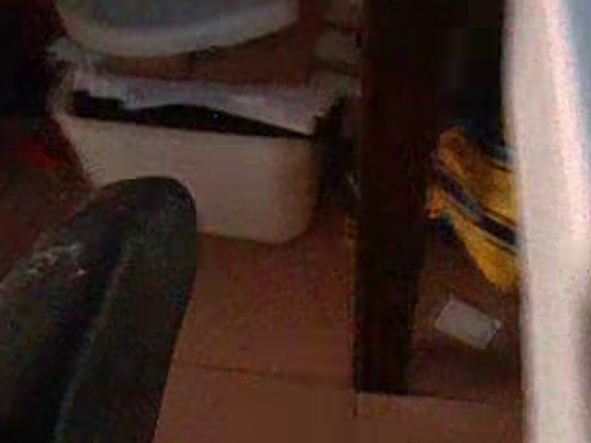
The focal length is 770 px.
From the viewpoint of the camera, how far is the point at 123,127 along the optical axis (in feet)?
2.767

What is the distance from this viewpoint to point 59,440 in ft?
0.209

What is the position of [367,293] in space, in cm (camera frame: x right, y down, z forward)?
(6.9, 6.7, 72.9)

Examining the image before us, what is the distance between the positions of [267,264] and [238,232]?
54mm

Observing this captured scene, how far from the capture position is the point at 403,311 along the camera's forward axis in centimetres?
74.2

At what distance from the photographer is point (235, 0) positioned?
32.77 inches

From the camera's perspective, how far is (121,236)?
0.254 feet

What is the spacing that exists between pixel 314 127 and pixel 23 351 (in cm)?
76.7

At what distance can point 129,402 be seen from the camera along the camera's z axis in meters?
0.077

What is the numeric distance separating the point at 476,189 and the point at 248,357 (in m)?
0.320

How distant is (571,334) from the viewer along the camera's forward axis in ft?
0.337

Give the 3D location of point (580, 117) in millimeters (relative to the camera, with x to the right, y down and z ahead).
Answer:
(50, -18, 129)

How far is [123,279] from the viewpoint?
7.4 cm

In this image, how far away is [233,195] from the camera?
2.940 ft

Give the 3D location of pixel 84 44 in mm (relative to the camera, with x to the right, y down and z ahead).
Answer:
(-229, -194, 844)

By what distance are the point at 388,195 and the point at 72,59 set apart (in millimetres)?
429

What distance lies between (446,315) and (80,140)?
18.10 inches

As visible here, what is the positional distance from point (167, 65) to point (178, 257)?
776mm
